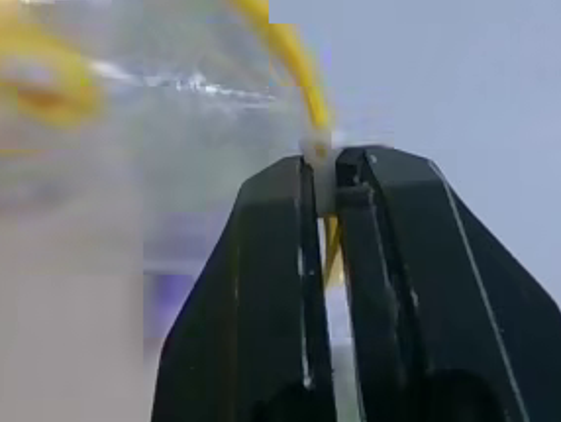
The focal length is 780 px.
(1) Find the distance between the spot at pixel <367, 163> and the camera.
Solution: Around 8.8 cm.
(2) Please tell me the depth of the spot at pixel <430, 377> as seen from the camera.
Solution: It's about 6.4 cm away.
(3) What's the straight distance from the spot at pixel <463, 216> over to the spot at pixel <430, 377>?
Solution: My estimate is 1.9 cm.
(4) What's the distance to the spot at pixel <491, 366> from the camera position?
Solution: Depth: 6.4 cm.
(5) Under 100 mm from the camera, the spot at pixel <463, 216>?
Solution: Yes
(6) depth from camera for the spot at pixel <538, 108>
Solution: Approximately 58.5 cm.
